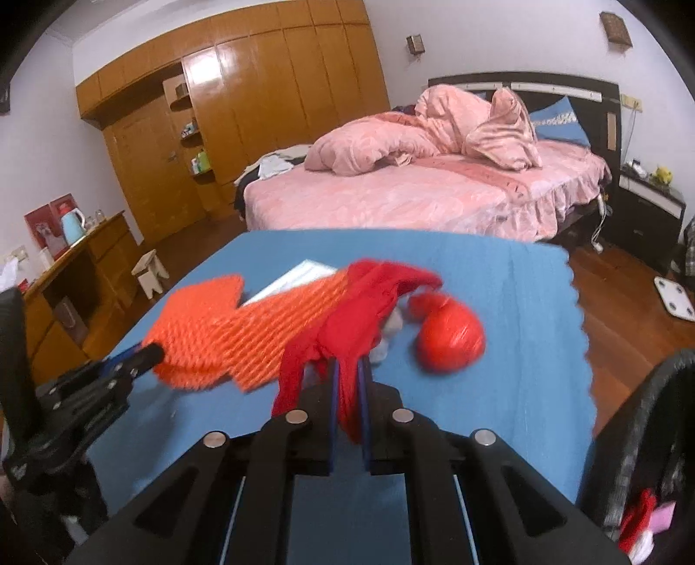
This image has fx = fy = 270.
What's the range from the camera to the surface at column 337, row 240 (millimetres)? approx. 397 millimetres
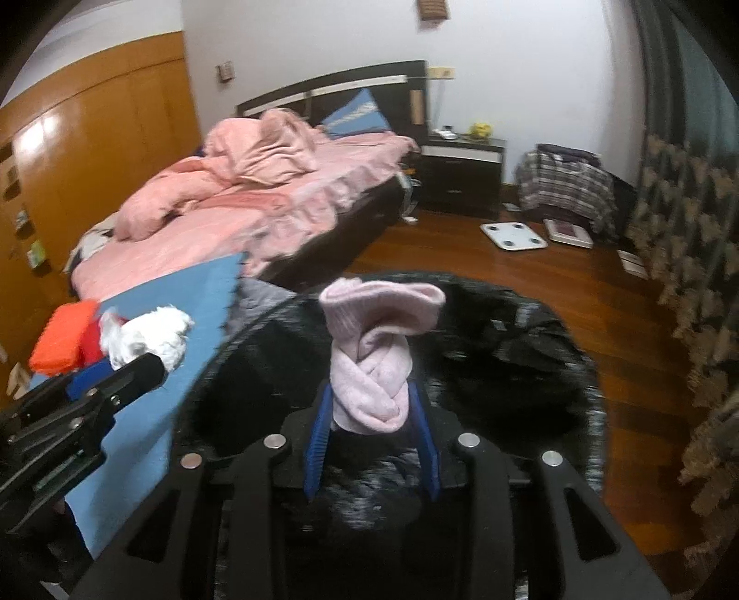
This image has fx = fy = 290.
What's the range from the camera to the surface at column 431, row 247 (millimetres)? approx. 1362 millimetres
